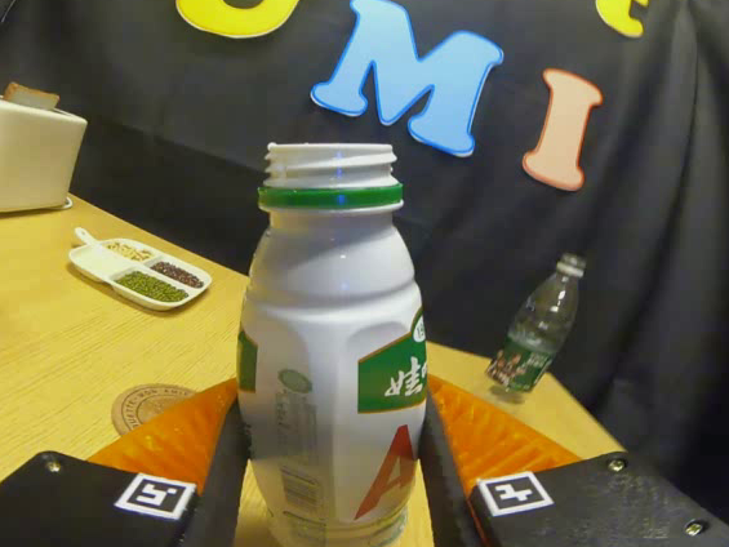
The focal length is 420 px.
Given the surface at (x=638, y=283) and the divided snack tray at (x=141, y=272), the farther one from the lens is the surface at (x=638, y=283).
Given the surface at (x=563, y=14) and the cream toaster at (x=7, y=151), the farther one from the lens is the surface at (x=563, y=14).
Given the surface at (x=309, y=32) and the surface at (x=139, y=403), the farther one from the lens is the surface at (x=309, y=32).
Given the surface at (x=292, y=266) and the surface at (x=582, y=192), the farther one from the lens is the surface at (x=582, y=192).
The distance from the camera to the surface at (x=34, y=71) is 70.7 centimetres.
In the real scene, the surface at (x=582, y=192) and the divided snack tray at (x=141, y=272) are separated by 87.4 centimetres, point to point.
